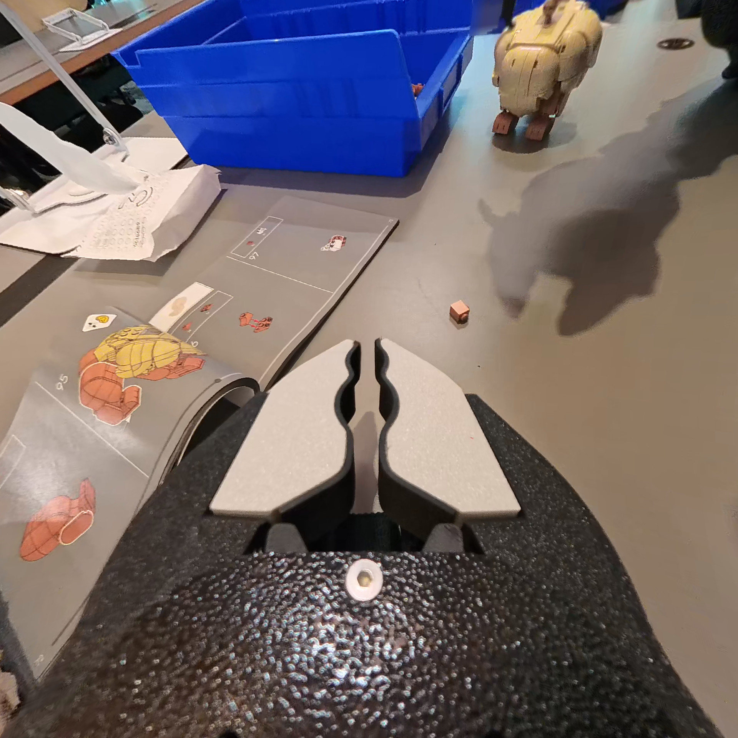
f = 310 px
Would the spot at pixel x=644, y=554 be farther from the viewpoint than the spot at pixel x=151, y=121? (yes/no)
=> No
Looking at this photo, what's the depth of the spot at pixel x=49, y=570? Report lengths in centimeters.
=> The spot at pixel x=49, y=570 appears at a camera distance of 15.5 cm.
How far do you reckon the spot at pixel x=624, y=44 is from the spot at pixel x=644, y=554? Report lengths in centimeters.
=> Straight-line distance, the spot at pixel x=624, y=44 to the spot at pixel x=644, y=554: 56.2 cm.
Which is closer: the spot at pixel x=708, y=170, the spot at pixel x=430, y=393?
=> Depth-wise, of the spot at pixel x=708, y=170 and the spot at pixel x=430, y=393, the nearer is the spot at pixel x=430, y=393.
Give me the depth of the spot at pixel x=624, y=44. Report lengths in centimeters.
=> In camera coordinates, the spot at pixel x=624, y=44 has a depth of 37.3 cm.
